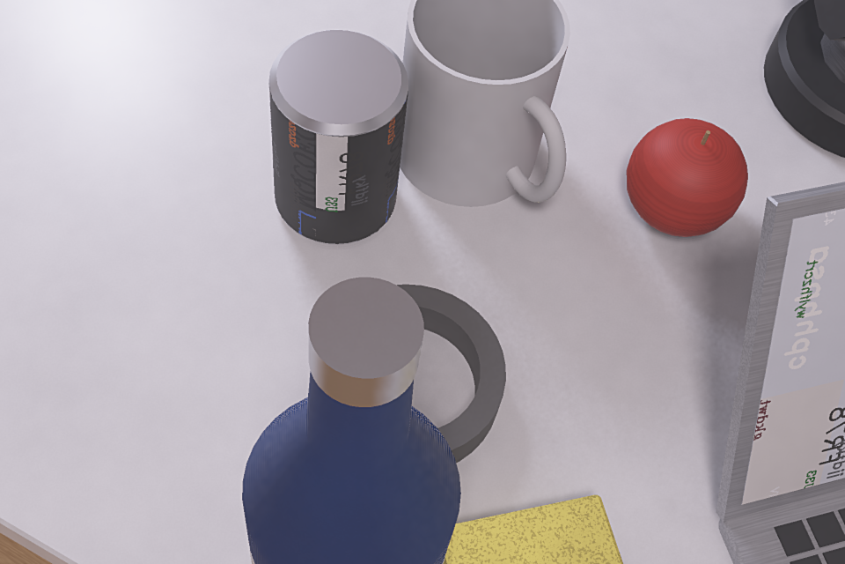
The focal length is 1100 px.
Prompt: Tell me the distance between the mug at x=479, y=118 and the can at x=337, y=134.
Response: Estimated: 0.088 m.

Prompt: Please report the distance between the lens and the can at x=337, y=134.
Response: It's roughly 0.563 m from the lens.

Prompt: For this image, determine the depth of the spot at pixel x=366, y=399.
Response: 0.286 m or so.

Prompt: Nearer to camera: the spot at pixel x=423, y=504, or the spot at pixel x=539, y=217?
Response: Looks like the spot at pixel x=423, y=504.

Prompt: Find the distance between the mug at x=479, y=118 and the camera.
Response: Somewhere near 0.606 m.

Prompt: Determine the distance from the spot at pixel x=436, y=325 to the bottle at x=354, y=445.
Response: Around 0.312 m, point to point.

